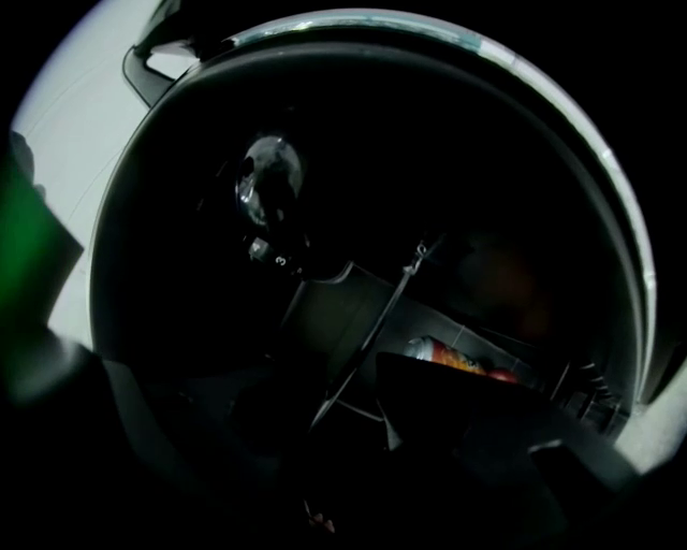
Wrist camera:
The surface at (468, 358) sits 18 centimetres from the camera.
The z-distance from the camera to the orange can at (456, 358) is 17 centimetres.
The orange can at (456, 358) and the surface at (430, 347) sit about 4 centimetres from each other.
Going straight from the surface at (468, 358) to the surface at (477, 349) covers 17 centimetres.
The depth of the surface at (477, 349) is 28 centimetres.
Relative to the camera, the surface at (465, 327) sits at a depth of 29 centimetres.
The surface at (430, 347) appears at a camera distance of 17 centimetres.
